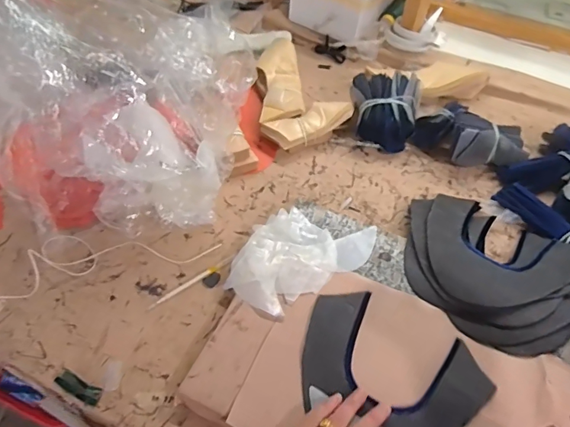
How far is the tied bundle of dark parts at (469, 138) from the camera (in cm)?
69.7
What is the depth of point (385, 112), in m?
0.673
